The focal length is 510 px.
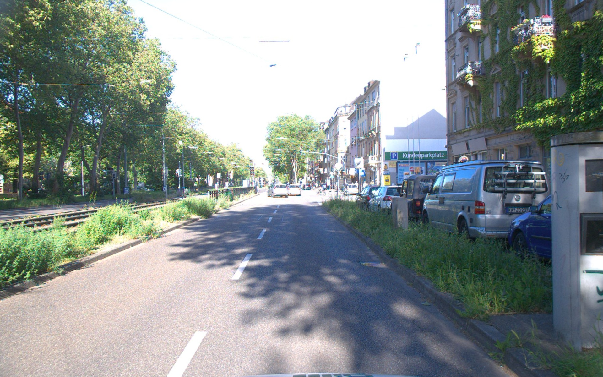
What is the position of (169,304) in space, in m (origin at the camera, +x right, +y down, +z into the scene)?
(-1.78, 1.47, 6.57)

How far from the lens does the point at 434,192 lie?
15039 millimetres

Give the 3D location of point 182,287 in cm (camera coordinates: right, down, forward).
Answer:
(-187, 147, 766)

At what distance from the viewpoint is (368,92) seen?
72.5m

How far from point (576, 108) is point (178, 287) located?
64.8 ft

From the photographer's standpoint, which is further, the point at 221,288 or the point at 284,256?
the point at 284,256

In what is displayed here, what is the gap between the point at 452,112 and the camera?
3803 centimetres

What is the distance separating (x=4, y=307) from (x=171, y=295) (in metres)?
2.02

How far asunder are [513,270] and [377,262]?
425 centimetres

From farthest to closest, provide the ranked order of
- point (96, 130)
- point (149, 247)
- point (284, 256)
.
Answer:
point (96, 130) > point (149, 247) > point (284, 256)

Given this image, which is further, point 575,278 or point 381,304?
point 381,304

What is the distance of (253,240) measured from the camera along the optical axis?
14060mm

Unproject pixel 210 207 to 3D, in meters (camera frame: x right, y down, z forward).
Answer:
(-4.54, 0.98, 24.03)

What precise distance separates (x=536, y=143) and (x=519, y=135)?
201 centimetres

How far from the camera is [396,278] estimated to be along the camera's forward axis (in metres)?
8.65

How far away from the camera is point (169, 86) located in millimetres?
57297

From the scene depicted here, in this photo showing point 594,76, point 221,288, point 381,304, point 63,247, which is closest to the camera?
point 381,304

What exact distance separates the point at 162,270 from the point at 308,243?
16.9ft

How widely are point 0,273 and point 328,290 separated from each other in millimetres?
4474

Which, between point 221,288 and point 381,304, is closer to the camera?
point 381,304

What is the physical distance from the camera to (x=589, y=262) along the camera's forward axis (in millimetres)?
4282

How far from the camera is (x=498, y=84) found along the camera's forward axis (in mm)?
30066

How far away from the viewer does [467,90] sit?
33029 millimetres
